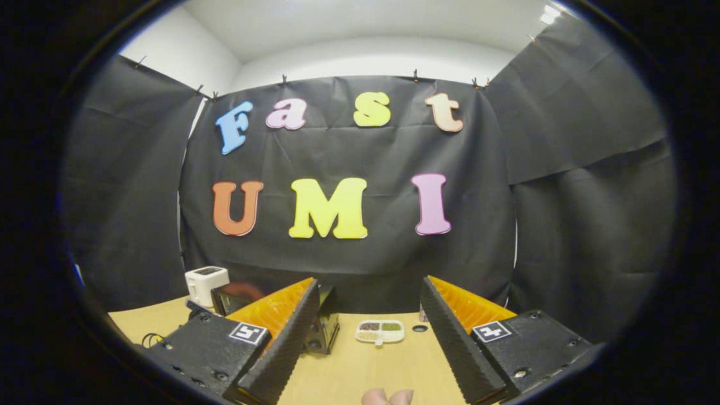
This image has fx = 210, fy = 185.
Input: depth of the oven seen at (326, 324)
No need to be exact.
Output: About 0.48m.
Input: Please tell me the depth of the spot at pixel (297, 200) as seen from the camera. No need to be exact.
Output: Roughly 0.93m from the viewpoint.
Input: From where this photo was taken, how far away is the spot at pixel (417, 91)? No need to be exact.
Output: Somewhere near 1.02m.
Input: Which is farther away in this picture, the spot at pixel (504, 282) or the spot at pixel (393, 77)?
Output: That's the spot at pixel (393, 77).
Input: Estimate how far from the lens the spot at pixel (420, 108) is. No need to be exact.
Output: Approximately 1.00m.
Input: how far is it the spot at pixel (393, 77) to the oven seen at (326, 324)
No need to be exact.
Output: It's about 1.41m.
Input: How far away does the spot at pixel (426, 230) sit from the point where this was shot? No need to be exact.
Output: Close to 0.89m.
Input: what is distance of the spot at pixel (378, 193) to the camera
No need to be exact.
Output: It's 0.92m away.
